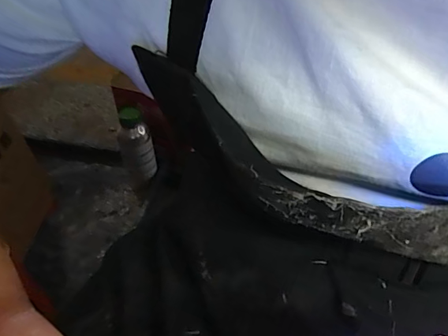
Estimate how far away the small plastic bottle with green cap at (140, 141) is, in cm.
110.9
